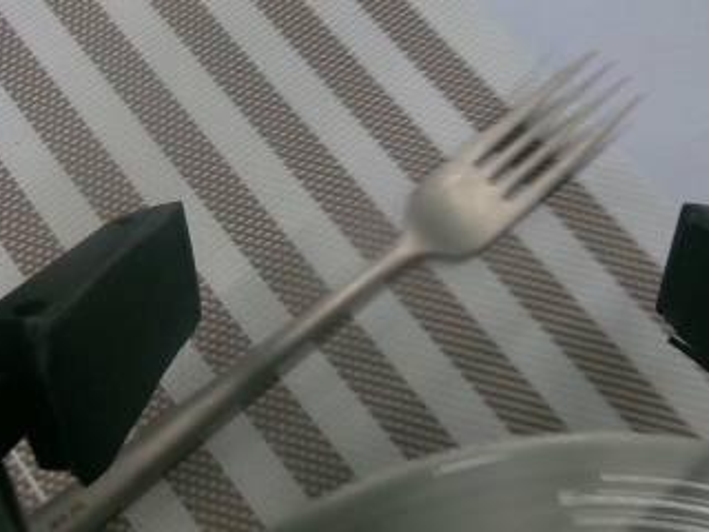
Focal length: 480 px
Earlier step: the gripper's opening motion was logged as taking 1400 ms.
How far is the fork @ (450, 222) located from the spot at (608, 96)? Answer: 6 centimetres
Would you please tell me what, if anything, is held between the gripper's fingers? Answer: The gripper doesn't appear to be holding anything; its fingers are open.
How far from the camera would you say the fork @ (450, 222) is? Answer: 12 centimetres
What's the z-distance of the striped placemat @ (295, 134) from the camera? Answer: 13 centimetres
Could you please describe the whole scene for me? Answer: A metal fork lies diagonally on a brown and white striped placemat, which rests on a pale surface. Part of a pale, glossy round dish is visible at the bottom, and dark gripper fingers appear at the left and right edges.
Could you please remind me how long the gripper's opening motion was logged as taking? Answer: It was logged as taking 1400 ms.
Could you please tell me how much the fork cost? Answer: Sorry, I can't tell from the photo.
